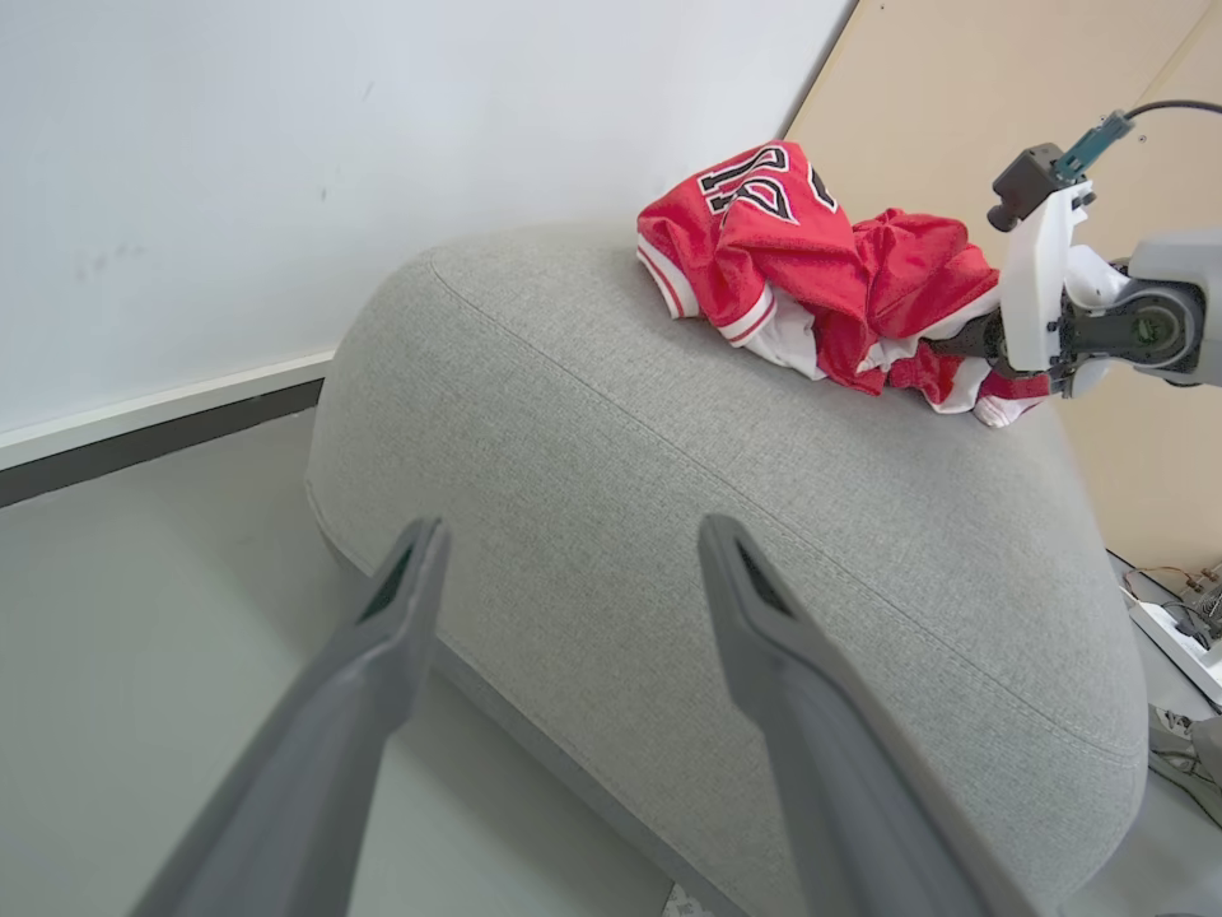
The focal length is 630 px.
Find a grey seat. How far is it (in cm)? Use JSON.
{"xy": [550, 415], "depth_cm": 34.6}
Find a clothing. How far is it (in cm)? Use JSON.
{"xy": [821, 291], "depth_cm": 34.2}
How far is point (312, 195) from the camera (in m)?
0.55
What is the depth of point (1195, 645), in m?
1.04
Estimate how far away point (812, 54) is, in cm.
134.0
